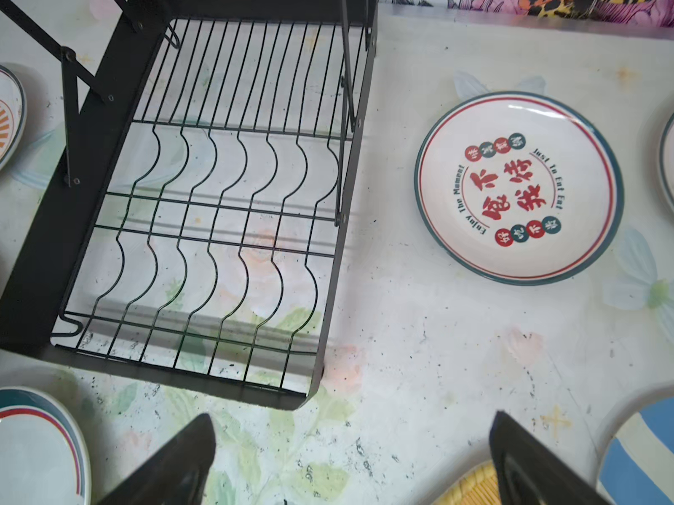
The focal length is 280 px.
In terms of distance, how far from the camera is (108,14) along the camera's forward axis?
1.466 feet

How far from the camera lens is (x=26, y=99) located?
426 millimetres

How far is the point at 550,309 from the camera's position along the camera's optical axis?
26.4 centimetres

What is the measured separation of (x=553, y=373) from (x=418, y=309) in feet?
0.440

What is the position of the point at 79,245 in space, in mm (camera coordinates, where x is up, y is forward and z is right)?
(7, 315, -271)

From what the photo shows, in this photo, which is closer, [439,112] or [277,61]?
[439,112]

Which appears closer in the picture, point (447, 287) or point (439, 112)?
point (447, 287)

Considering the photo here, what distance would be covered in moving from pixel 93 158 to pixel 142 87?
4.31 inches

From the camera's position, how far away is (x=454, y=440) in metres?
0.246

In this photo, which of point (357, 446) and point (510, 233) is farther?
point (510, 233)

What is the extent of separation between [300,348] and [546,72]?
41.0 cm

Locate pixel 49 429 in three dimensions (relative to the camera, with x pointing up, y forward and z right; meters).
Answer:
(-0.173, 0.301, -0.299)

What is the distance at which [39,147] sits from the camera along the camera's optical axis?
0.398 m

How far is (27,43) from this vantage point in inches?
17.93

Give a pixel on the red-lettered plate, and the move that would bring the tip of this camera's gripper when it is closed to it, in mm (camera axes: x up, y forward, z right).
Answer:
[519, 187], offset (119, 203, 190)

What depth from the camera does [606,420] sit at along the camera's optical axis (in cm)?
23.4

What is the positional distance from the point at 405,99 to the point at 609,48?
0.804 feet

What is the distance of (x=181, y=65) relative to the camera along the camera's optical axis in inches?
15.42
